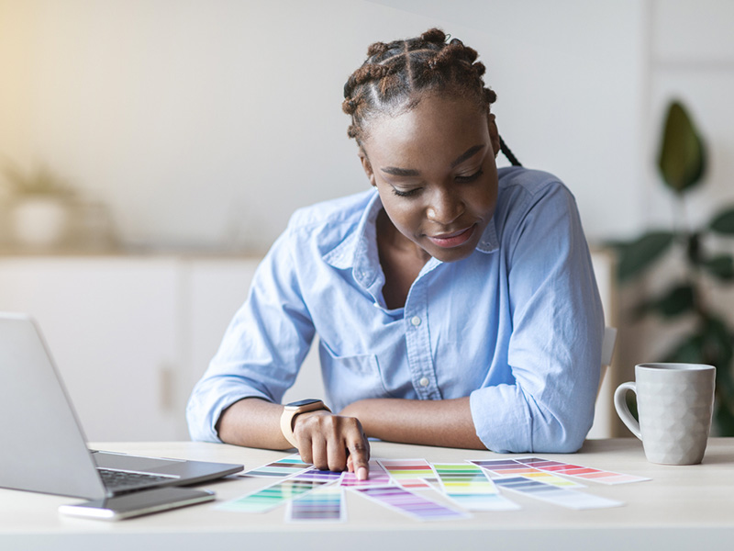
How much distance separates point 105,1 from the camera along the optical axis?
3029mm

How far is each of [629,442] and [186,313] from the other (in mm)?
1820

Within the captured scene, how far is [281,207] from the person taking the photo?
10.0 ft

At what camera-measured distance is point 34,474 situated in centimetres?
81

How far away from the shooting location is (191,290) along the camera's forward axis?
8.78 ft

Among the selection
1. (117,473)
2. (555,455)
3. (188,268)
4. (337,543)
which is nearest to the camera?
(337,543)

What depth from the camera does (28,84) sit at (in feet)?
10.1

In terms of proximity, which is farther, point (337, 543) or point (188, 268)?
point (188, 268)

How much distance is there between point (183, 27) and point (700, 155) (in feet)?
6.61

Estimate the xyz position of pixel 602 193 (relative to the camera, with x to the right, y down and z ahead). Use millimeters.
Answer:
(911, -318, 3037)

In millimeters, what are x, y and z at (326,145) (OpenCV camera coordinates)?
(-159, -504, 3049)

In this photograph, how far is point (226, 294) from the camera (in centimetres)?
266

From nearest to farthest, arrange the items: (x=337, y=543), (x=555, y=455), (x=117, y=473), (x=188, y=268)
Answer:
1. (x=337, y=543)
2. (x=117, y=473)
3. (x=555, y=455)
4. (x=188, y=268)

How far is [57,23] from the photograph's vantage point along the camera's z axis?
304cm

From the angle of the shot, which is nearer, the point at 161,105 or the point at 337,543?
the point at 337,543

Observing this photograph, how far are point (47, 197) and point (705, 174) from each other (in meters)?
2.49

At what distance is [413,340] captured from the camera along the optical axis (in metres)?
1.32

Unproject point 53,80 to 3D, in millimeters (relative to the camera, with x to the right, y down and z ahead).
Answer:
(-1221, -760, 3059)

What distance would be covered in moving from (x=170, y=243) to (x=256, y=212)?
360 mm

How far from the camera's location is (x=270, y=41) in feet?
9.94

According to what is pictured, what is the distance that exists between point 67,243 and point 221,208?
1.94 ft

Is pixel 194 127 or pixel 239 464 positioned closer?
pixel 239 464

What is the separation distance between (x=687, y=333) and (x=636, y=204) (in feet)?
1.76
